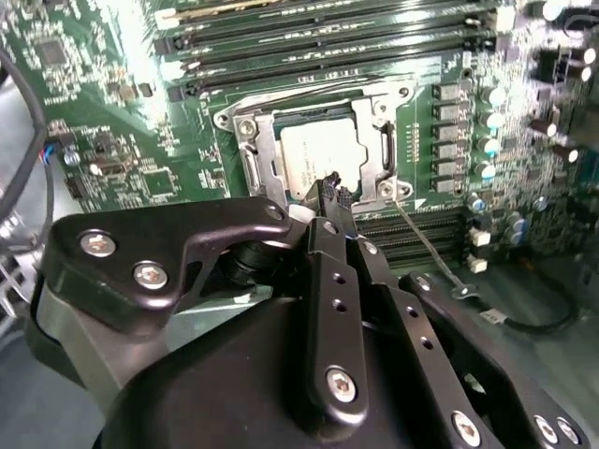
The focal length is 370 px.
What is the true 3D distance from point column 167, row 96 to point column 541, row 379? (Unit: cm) It comes to 23 centimetres.
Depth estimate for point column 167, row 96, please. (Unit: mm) It's roughly 188 millimetres from the lens.
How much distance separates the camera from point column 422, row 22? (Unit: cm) Its depth is about 17 centimetres.
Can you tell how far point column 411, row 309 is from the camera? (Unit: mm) It's roughly 100 millimetres from the lens.
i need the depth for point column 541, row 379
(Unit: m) Looks like 0.18 metres.
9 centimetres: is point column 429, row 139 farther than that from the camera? Yep
